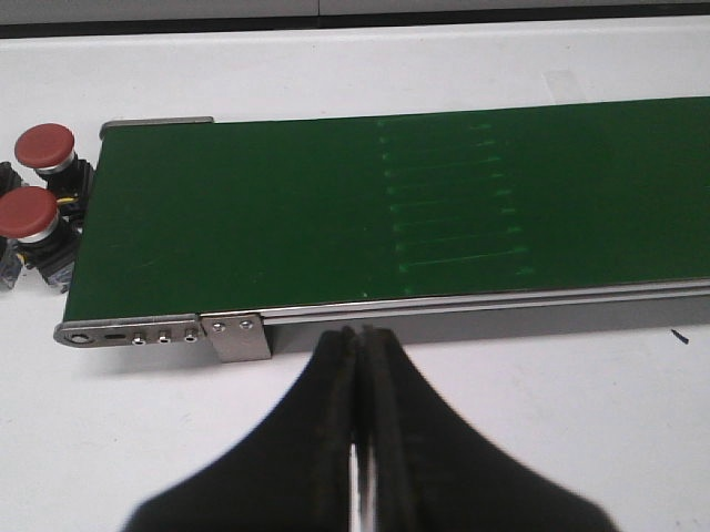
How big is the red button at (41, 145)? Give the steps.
Real size ≈ 3.7 cm
Opposite edges: (16, 145), (73, 145)
Size in the image = 73 - 16 = 57 px
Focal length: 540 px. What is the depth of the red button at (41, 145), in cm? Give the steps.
Depth = focal length × real size / size in the image = 540 × 3.7 / 57 = 35.1 cm
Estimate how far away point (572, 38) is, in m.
0.548
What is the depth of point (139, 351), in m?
0.369
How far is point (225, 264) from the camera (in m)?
0.326
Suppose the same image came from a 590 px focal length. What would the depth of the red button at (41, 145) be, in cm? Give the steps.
Depth = focal length × real size / size in the image = 590 × 3.7 / 57 = 38.3 cm
